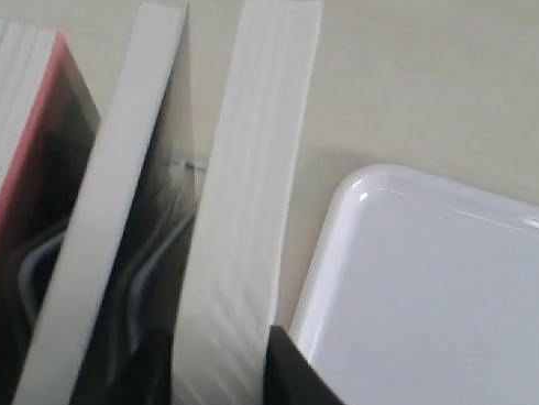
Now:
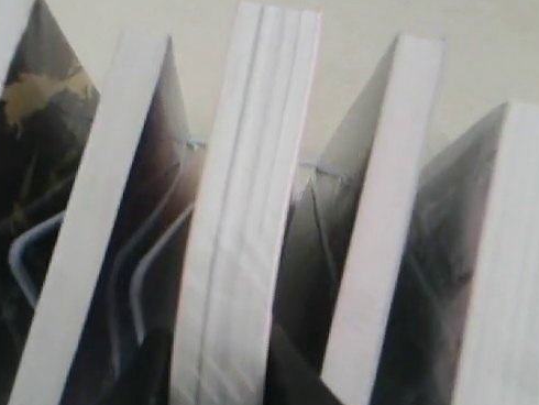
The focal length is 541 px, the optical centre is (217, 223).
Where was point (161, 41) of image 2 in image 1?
out of view
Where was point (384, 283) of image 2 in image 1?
[101, 240]
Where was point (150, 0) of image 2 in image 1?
[47, 14]
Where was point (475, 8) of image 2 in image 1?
[360, 26]
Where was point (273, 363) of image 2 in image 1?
on the gripper
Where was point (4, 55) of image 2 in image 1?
out of view
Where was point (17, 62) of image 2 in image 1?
out of view
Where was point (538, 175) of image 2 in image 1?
[255, 132]
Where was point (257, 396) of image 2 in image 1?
on the gripper
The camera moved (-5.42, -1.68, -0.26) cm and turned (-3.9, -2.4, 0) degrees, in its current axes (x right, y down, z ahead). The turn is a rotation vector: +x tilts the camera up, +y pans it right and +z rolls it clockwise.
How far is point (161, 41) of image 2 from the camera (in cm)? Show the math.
In image 1: out of view, so can't triangulate
Depth ~ 13.0 cm
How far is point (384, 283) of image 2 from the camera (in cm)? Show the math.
In image 1: (101, 240)
Lens distortion: small
Without the rotation = (101, 240) rotated by (3.9, 2.4, 0) degrees = (124, 203)
Shift in x = 124 - 384 = -260 px
Pixels from centre = 124 - 217 = -93 px
Depth = (focal length * move right - pixels from centre * move ahead) / shift = (541 * (-5.42) - (-93) * (-0.26)) / (-260) = (-2932.22 - 24.18) / (-260) = -2956.4 / (-260) = 11.4 cm
